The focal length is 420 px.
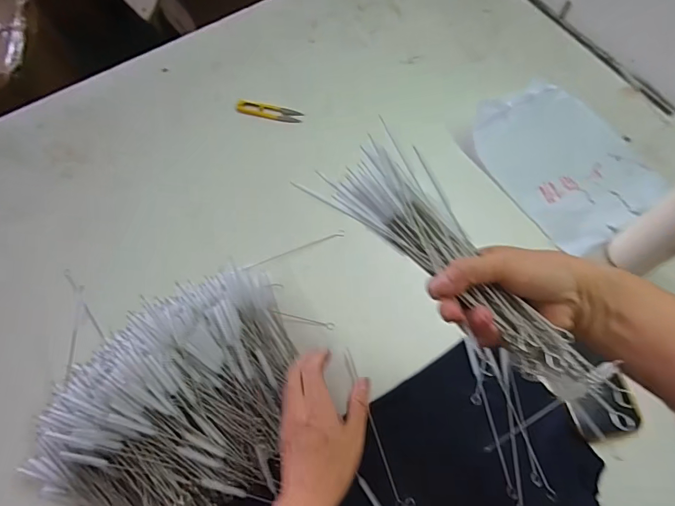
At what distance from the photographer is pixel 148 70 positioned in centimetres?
72.0

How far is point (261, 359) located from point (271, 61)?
0.532 metres

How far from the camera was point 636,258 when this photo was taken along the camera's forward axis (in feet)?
1.800

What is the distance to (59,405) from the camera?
0.453 m

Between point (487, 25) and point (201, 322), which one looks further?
point (487, 25)

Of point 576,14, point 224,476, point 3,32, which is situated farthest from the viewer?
point 3,32

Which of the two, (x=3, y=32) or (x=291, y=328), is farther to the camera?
(x=3, y=32)

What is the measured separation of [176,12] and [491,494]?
1.335 meters

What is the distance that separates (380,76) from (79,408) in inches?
26.32

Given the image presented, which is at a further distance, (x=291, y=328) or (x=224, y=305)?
(x=291, y=328)

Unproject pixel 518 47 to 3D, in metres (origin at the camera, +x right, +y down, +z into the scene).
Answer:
(0.309, -0.352, 0.721)

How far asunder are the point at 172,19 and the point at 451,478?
1.322 m

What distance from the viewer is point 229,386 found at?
49.9cm

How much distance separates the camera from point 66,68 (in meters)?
1.346

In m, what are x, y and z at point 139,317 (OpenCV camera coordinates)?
(-0.231, 0.075, 0.483)

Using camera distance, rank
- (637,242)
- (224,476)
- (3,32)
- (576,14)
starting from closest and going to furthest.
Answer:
(224,476) < (637,242) < (576,14) < (3,32)

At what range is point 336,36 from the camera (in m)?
0.768

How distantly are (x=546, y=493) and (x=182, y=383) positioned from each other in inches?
17.26

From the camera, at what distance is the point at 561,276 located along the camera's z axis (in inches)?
11.63

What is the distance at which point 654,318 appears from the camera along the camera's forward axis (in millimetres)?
274

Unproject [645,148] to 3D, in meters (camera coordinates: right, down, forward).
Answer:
(0.486, -0.165, 0.669)

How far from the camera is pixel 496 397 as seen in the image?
52.8cm

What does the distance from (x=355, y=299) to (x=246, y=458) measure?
240 mm
